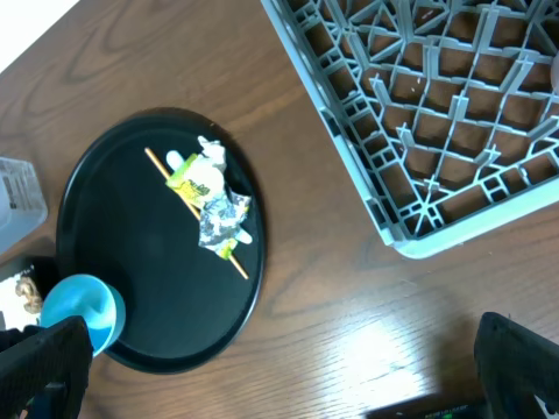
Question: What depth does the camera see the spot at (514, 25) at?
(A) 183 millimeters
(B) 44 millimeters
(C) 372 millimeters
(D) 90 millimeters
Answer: C

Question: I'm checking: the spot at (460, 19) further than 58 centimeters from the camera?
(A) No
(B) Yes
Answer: A

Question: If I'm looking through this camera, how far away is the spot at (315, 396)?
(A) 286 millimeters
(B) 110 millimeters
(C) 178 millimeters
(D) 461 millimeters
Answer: D

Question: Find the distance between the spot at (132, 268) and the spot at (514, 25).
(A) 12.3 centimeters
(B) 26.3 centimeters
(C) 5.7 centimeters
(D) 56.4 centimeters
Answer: D

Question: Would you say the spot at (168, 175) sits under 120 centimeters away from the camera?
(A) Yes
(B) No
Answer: A

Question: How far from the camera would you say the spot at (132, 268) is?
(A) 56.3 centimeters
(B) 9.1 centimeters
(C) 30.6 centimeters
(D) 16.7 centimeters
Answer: A

